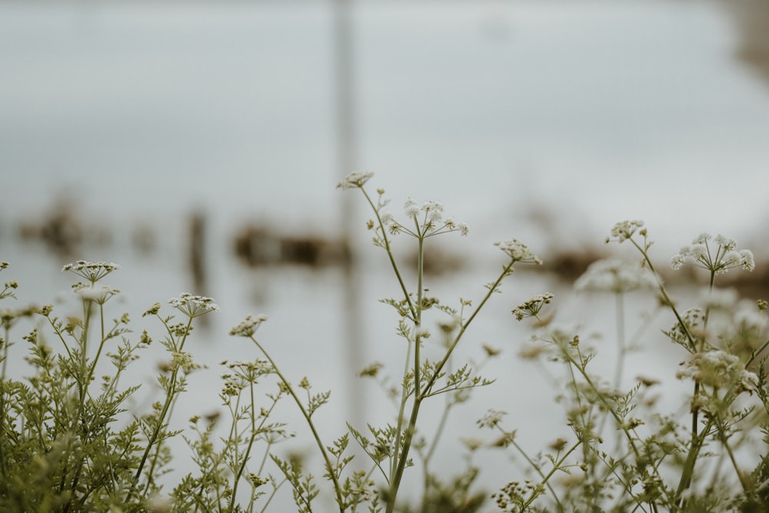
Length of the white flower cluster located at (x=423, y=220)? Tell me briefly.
At full length, the white flower cluster located at (x=423, y=220) measures close to 7.0cm.

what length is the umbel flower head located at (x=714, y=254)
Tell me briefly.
End to end, the umbel flower head located at (x=714, y=254) spans about 6.1cm.

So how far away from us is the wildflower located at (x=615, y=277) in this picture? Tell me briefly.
From the lens, the wildflower located at (x=615, y=277) is about 60.7cm away.

